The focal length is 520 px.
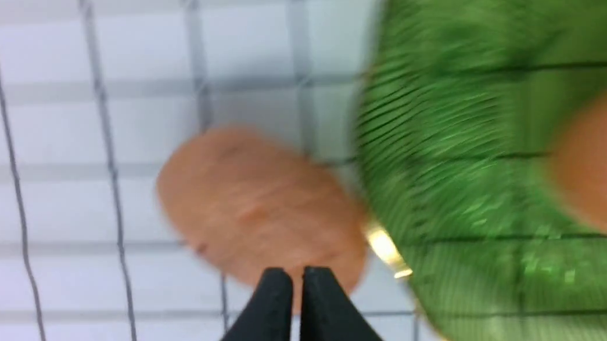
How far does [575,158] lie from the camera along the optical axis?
0.210 meters

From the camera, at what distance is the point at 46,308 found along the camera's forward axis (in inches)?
10.37

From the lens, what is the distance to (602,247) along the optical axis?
0.252m

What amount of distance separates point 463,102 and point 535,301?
0.329ft

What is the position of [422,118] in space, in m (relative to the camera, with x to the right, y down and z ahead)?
(0.053, -0.023, 0.236)

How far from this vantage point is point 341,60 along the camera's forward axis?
0.775 feet

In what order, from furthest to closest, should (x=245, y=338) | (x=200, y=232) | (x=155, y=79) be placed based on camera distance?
1. (x=155, y=79)
2. (x=200, y=232)
3. (x=245, y=338)

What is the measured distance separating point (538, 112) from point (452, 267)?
8.0 centimetres

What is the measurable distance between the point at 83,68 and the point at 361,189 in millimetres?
138

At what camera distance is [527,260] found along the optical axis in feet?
0.821

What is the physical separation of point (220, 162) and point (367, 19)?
3.63 inches

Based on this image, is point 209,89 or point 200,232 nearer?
point 200,232

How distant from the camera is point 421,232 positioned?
0.244 meters

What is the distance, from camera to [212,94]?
0.239 m

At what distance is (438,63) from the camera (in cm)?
23.0

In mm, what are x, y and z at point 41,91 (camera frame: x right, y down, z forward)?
(-120, -36, 239)

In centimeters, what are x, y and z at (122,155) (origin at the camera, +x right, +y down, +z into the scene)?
(-8.5, -0.7, 24.5)

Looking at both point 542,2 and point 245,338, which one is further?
point 542,2

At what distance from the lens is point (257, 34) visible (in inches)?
9.20

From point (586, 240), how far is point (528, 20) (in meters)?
0.106

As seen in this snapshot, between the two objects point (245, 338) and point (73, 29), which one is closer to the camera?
point (245, 338)

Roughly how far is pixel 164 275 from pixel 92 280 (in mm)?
37

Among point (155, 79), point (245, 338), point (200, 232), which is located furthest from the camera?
point (155, 79)
